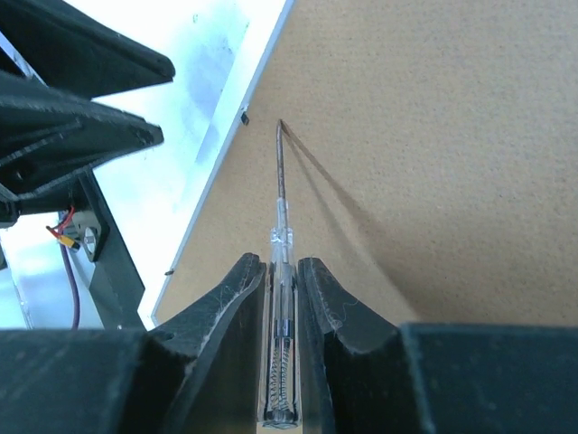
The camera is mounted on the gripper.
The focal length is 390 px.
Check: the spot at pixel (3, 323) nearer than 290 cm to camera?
Yes
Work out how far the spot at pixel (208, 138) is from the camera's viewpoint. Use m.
0.241 m
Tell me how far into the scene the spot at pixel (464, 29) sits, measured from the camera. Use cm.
13.1 cm
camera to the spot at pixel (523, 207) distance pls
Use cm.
12.6 cm
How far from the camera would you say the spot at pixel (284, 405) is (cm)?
10.6 cm
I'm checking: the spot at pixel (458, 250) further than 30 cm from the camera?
No
